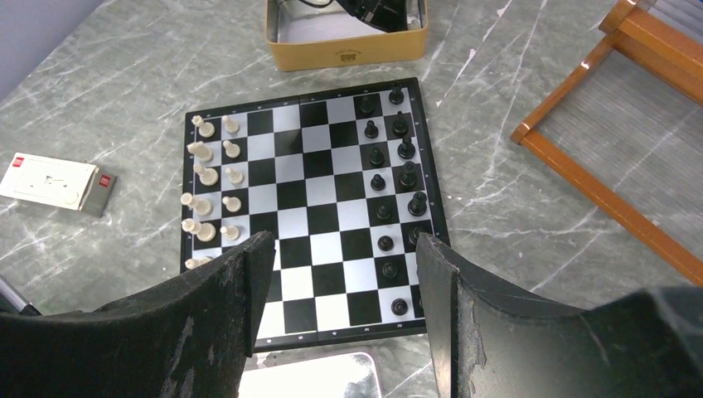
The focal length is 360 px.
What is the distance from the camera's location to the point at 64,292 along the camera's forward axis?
1.313 feet

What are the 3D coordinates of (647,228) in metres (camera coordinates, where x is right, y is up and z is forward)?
(0.281, -0.030, 0.345)

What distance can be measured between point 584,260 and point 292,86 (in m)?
0.384

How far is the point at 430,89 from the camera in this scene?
435 mm

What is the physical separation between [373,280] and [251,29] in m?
0.372

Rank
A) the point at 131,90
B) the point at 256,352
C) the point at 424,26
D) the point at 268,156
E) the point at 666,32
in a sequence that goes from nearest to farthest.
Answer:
the point at 666,32
the point at 256,352
the point at 268,156
the point at 424,26
the point at 131,90

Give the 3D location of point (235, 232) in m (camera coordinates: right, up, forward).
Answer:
(-0.130, -0.037, 0.381)

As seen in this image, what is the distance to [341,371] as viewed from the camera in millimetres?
349

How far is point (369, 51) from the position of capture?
430 mm

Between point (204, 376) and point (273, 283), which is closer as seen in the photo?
point (204, 376)

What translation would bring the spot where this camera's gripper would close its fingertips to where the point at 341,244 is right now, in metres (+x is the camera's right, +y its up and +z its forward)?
(-0.012, -0.030, 0.222)

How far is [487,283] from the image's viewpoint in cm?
8.9

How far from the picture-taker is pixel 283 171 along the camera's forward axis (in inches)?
15.81

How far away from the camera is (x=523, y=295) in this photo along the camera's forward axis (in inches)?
3.21

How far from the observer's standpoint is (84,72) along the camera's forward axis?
19.27 inches

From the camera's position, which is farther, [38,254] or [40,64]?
[40,64]

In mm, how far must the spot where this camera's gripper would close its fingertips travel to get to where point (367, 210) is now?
231

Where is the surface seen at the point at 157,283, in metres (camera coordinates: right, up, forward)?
(-0.222, -0.095, 0.394)

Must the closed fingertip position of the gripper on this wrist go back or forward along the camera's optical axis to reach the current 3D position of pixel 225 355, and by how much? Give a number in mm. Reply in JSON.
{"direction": "back", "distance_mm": 52}

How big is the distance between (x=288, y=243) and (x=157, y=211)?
6.72 inches

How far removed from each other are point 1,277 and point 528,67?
66.7cm

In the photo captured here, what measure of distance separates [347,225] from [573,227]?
235 mm

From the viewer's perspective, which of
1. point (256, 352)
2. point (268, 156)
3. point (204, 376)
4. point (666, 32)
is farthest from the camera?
point (268, 156)

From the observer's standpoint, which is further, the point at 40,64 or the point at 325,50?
the point at 40,64

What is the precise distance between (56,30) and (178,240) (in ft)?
1.253

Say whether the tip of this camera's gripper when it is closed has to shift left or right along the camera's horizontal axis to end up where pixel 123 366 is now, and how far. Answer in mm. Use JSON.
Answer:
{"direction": "left", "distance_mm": 32}

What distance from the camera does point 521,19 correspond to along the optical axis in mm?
453
